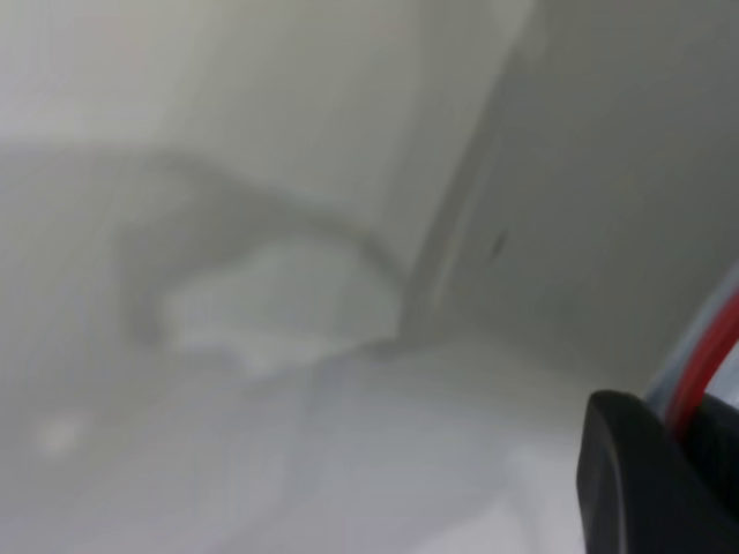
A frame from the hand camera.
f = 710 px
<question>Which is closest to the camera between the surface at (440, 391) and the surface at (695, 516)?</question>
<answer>The surface at (695, 516)</answer>
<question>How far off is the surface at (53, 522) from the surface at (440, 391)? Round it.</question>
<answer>9 cm</answer>
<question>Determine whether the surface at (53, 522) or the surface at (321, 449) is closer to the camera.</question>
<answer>The surface at (53, 522)</answer>
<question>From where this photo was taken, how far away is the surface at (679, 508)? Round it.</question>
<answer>9 cm</answer>
